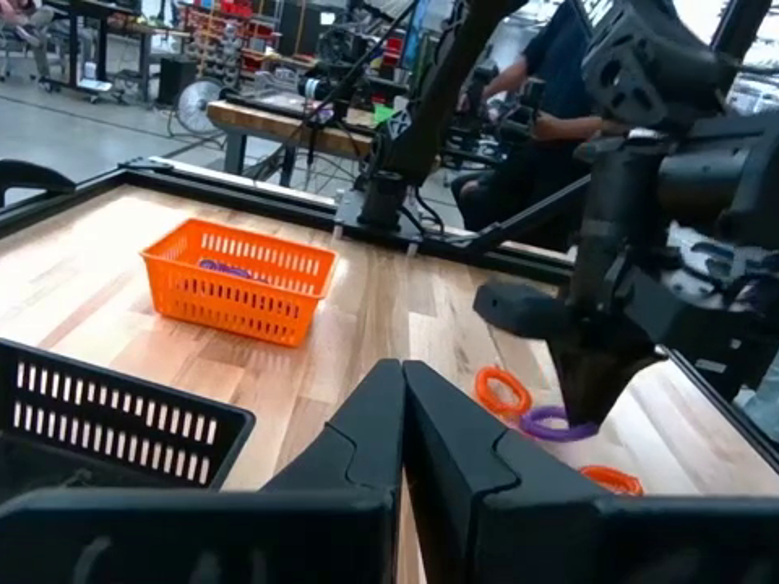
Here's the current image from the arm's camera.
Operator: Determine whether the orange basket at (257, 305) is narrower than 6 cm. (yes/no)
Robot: No.
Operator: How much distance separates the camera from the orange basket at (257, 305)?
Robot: The z-distance from the camera to the orange basket at (257, 305) is 42.9 cm.
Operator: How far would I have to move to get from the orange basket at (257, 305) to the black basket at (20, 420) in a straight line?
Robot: Going straight from the orange basket at (257, 305) to the black basket at (20, 420) covers 18.5 cm.
